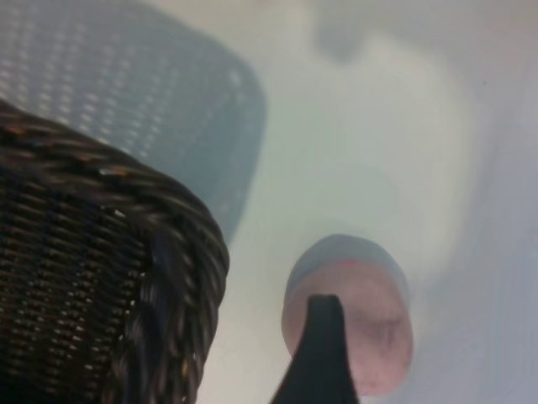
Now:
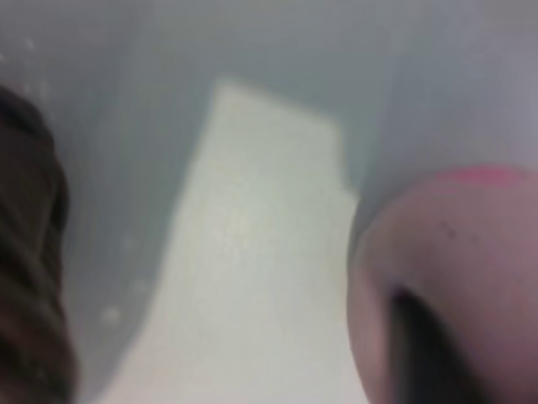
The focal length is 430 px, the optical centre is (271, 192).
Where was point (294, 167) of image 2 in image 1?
[285, 254]
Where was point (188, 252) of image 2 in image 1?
[233, 290]
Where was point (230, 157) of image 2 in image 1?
[258, 248]
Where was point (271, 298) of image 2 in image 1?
[268, 316]
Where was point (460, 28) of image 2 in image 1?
[352, 207]
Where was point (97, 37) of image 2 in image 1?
[213, 196]
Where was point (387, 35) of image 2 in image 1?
[325, 206]
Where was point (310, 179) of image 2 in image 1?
[291, 261]
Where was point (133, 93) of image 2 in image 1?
[222, 218]
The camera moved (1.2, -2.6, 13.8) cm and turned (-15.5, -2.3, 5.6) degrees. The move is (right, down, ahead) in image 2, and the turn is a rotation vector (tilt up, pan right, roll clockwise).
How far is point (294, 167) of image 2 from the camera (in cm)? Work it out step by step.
In image 1: (285, 254)
Lens distortion: small
Without the rotation = (285, 254) rotated by (15.5, 2.3, -5.6) degrees = (303, 135)
Shift in y = 135 - 167 = -32 px
Pixels from centre = 135 - 192 = -57 px
Depth = (focal length * move down - pixels from centre * move ahead) / shift = (430 * (-2.6) - (-57) * 13.8) / (-32) = (-1118 - (-786.6)) / (-32) = -331.4 / (-32) = 10.4 cm
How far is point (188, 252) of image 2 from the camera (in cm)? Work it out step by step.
In image 1: (233, 290)
Lens distortion: small
Without the rotation = (233, 290) rotated by (15.5, 2.3, -5.6) degrees = (255, 174)
Shift in y = 174 - 252 = -78 px
Pixels from centre = 174 - 192 = -18 px
Depth = (focal length * move down - pixels from centre * move ahead) / shift = (430 * (-2.6) - (-18) * 13.8) / (-78) = (-1118 - (-248.4)) / (-78) = -869.6 / (-78) = 11.1 cm
